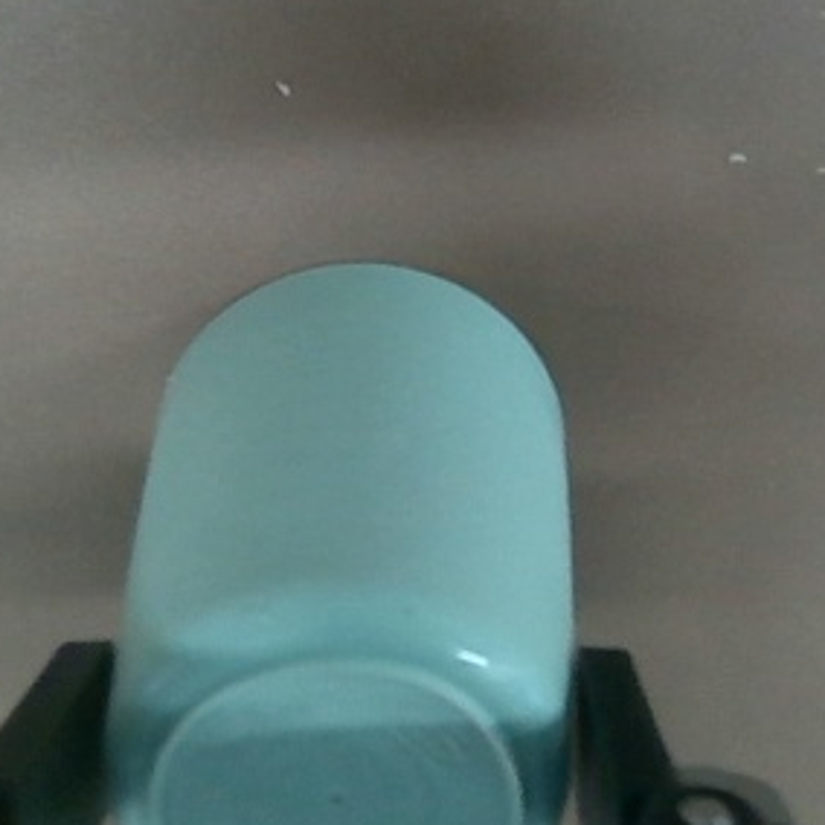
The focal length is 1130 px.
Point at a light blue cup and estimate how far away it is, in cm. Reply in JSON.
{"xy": [341, 750], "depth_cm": 12.9}
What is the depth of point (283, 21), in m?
0.178
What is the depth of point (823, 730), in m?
0.234
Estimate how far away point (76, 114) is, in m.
0.183
